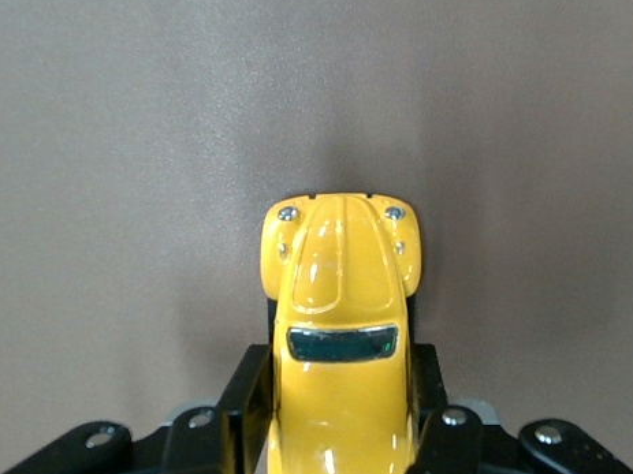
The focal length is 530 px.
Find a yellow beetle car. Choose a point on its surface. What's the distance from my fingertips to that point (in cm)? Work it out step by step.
Where the fingertips would meet: at (340, 372), depth ≈ 16.4 cm
Yellow beetle car: at (339, 262), depth ≈ 13.8 cm
Forward = object depth - fingertip depth = 13.8 - 16.4 = -2.6 cm
Right of the fingertips ≈ 0.2 cm
Down from the fingertips ≈ -3.9 cm
Total distance = √(forward² + right² + down²) = √((-2.6)² + 0.2² + (-3.9)²) = 4.7 cm
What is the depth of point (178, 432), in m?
0.113
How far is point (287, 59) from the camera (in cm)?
16.5
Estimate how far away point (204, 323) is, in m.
0.167
